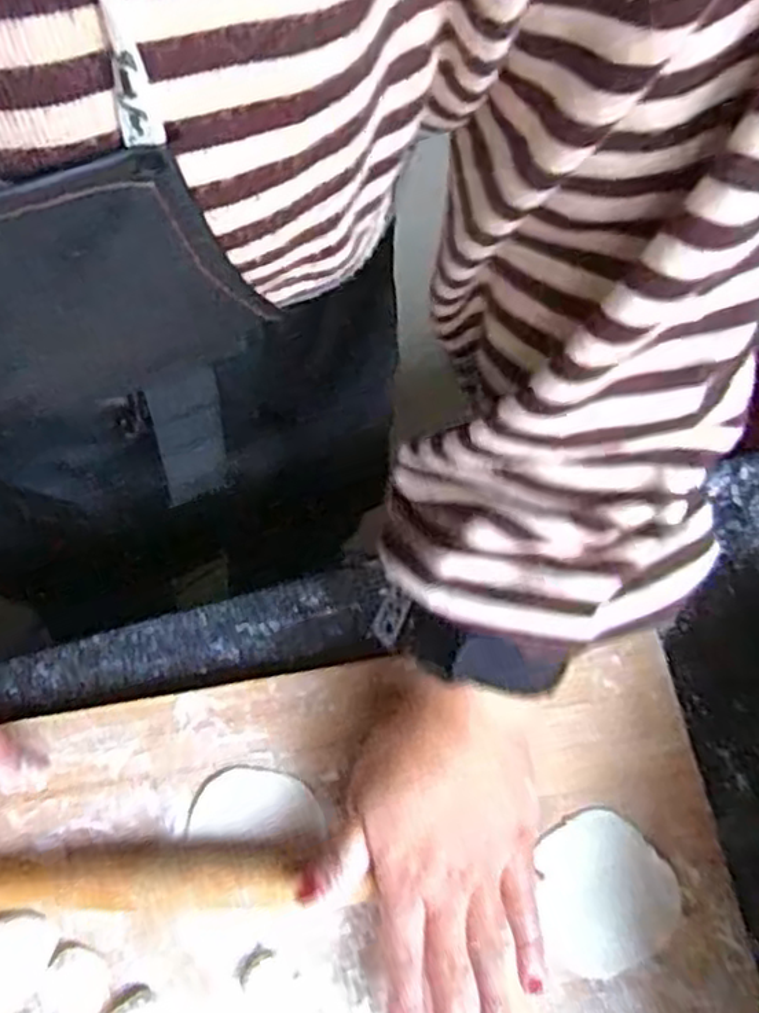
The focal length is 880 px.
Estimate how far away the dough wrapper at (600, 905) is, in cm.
43.4
